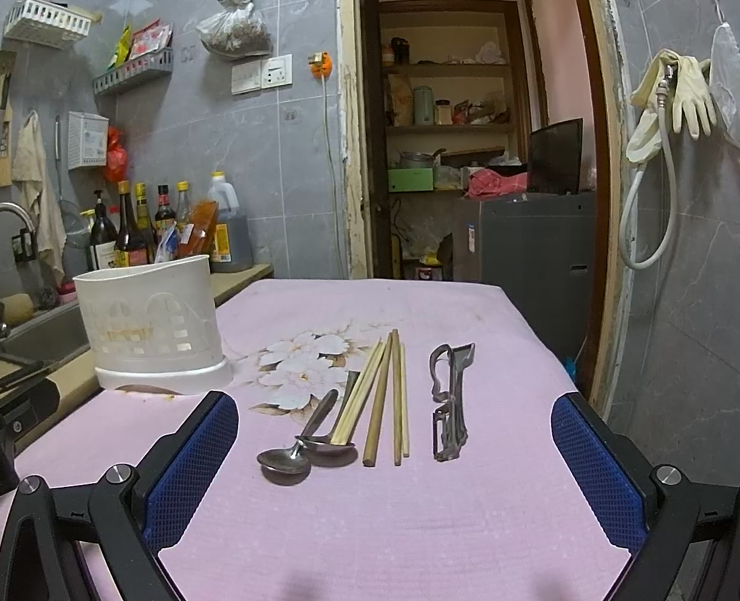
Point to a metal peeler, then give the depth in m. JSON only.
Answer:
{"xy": [450, 404], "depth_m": 0.302}

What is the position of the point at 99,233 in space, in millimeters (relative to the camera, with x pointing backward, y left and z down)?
(-786, 718, -167)

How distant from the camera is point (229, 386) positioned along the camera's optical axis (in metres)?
0.36

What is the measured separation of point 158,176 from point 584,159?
145.5 cm

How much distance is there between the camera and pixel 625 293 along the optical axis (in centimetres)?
85.8

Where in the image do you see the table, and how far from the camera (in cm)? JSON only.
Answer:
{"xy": [395, 537], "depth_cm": 17.7}

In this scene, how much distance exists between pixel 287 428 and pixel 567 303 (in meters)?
1.28

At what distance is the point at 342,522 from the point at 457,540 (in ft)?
0.22

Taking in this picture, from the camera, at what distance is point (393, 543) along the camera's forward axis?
17.3 centimetres

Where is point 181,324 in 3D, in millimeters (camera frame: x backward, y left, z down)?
(-331, 183, 24)

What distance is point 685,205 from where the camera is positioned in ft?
2.13

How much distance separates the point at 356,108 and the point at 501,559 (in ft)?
3.06

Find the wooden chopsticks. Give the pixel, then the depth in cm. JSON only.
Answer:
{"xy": [380, 404], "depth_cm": 31.6}

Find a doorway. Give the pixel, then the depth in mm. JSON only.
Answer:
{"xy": [456, 124], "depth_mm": 1938}

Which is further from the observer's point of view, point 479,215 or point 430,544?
point 479,215

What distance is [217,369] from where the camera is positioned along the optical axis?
0.35 m

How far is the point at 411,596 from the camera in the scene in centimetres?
13.7

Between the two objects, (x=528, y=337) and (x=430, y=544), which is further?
(x=528, y=337)

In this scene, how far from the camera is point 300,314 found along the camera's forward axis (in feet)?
1.79

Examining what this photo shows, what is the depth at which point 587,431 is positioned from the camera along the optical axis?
8.1 cm

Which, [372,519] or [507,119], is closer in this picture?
[372,519]
